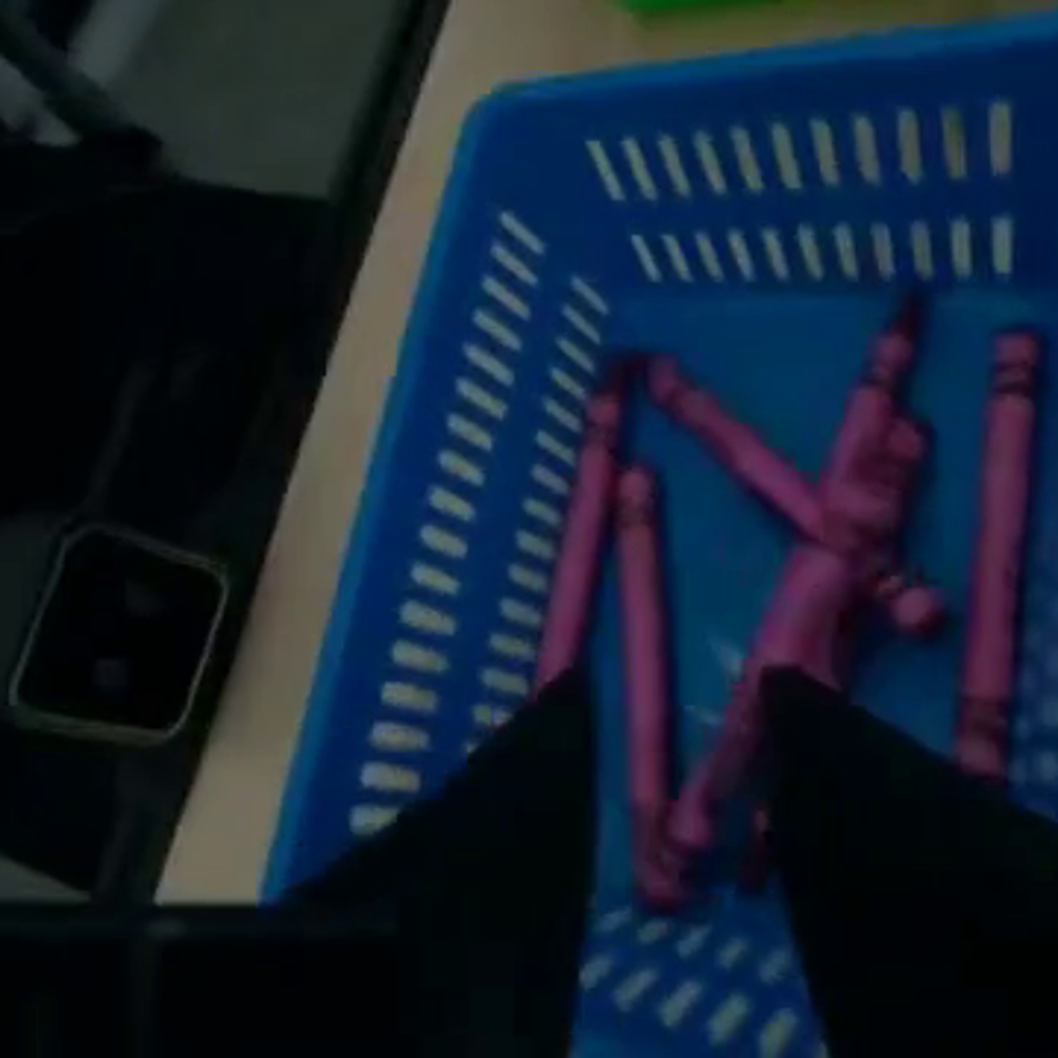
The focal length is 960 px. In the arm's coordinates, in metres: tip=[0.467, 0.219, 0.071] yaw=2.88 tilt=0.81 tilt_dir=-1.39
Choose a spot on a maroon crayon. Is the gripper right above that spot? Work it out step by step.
Maroon crayon: at (797, 633)
Going straight down, the gripper lands at: (820, 767)
Error right in the image ≈ 0.000 m
Error up in the image ≈ 0.022 m
Image right, in the arm's axes = (cos(yaw), sin(yaw)) = (cos(2.88), sin(2.88)) = (-0.966, 0.259)
Image up, in the arm's axes = (-sin(yaw), cos(yaw)) = (-0.259, -0.966)
Move = error right × image right + error up × image up = 0.000 × (-0.966, 0.259) + 0.022 × (-0.259, -0.966) = (-0.006, -0.021) m
Target = tip + move = (0.467, 0.219) + (-0.006, -0.021) = (0.461, 0.198) m
Distance to move = √((-0.006)² + (-0.021)²) = 0.022 m
Lined up (within 0.02 m)? 0.022 ≥ 0.02, so no
